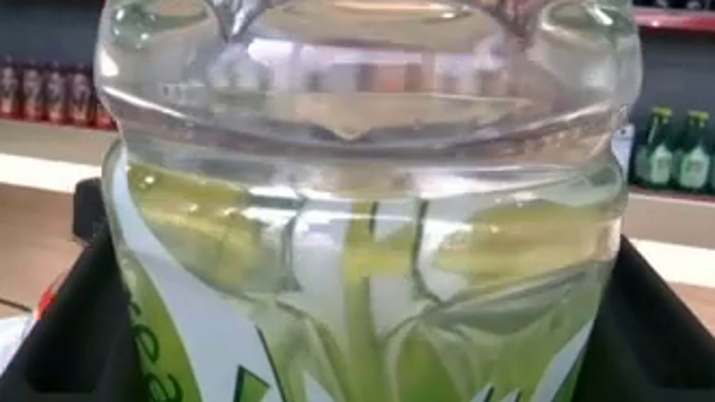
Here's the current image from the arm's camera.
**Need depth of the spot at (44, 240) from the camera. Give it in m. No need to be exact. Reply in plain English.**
The distance between the lens and the spot at (44, 240) is 0.5 m.

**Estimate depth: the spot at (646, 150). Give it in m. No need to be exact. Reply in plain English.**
The depth of the spot at (646, 150) is 1.6 m.

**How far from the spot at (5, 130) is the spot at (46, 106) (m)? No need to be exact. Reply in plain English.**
Measured point to point, the spot at (46, 106) and the spot at (5, 130) are 1.3 m apart.

